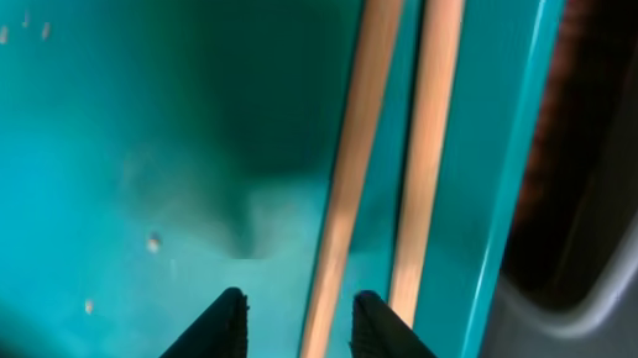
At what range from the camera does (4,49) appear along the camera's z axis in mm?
83

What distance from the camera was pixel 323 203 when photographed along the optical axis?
4.17 inches

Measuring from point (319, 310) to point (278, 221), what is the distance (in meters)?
0.031

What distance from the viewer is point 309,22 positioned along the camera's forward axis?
0.087 meters

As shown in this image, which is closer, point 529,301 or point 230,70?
point 230,70

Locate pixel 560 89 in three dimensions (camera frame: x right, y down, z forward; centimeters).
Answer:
(5.8, -2.2, 9.8)

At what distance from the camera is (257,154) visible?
0.324 ft

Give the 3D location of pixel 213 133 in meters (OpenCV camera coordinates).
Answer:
(-0.026, -0.011, 0.096)

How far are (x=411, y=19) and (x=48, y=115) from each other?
87mm

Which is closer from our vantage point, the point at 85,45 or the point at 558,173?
the point at 85,45

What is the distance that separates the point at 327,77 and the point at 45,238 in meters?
0.085

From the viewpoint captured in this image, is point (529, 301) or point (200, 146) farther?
point (529, 301)

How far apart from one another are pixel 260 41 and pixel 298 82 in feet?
0.041

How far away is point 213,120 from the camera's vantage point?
3.71 inches

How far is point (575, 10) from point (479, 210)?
5.0 centimetres

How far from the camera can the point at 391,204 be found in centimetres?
10.7

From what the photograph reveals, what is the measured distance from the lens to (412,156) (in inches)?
3.95

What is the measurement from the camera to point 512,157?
9.6 centimetres

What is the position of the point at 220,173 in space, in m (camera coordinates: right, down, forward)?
(-0.025, -0.001, 0.100)

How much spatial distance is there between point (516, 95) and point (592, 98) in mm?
25

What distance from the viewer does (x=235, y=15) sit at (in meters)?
0.085
